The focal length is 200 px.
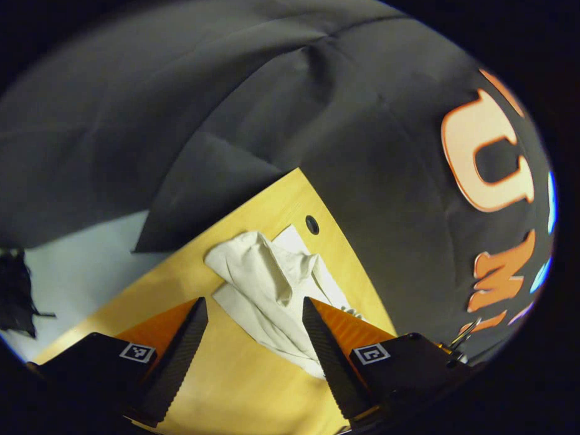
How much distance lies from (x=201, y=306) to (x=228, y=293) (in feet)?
0.320

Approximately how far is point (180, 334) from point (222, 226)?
0.660 ft

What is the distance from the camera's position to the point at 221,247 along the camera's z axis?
23.1 centimetres

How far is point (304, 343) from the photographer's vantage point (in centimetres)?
23.0

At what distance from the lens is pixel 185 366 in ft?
0.230

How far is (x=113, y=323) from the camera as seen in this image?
0.102 m

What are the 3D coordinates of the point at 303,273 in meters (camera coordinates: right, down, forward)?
(0.024, 0.104, 0.314)

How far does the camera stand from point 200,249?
22.4 centimetres

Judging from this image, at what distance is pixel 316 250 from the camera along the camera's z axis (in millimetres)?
413

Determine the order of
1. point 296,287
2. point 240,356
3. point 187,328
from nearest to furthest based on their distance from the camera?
point 187,328 < point 240,356 < point 296,287

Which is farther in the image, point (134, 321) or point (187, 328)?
point (134, 321)

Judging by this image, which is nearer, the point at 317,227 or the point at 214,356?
the point at 214,356

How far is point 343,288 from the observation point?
1.370 feet

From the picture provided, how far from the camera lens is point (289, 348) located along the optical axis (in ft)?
0.734

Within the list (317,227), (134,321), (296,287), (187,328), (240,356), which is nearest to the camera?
(187,328)

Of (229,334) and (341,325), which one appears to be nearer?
(341,325)

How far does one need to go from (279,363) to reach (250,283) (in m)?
0.144

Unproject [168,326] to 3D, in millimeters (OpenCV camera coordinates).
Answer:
(-68, 73, 84)

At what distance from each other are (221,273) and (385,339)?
0.195 metres

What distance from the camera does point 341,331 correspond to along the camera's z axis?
96 mm

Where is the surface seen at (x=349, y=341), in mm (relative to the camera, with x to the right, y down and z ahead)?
(36, 74, 85)

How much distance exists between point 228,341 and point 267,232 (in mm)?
202

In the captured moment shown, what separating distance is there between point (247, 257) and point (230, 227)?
58 millimetres
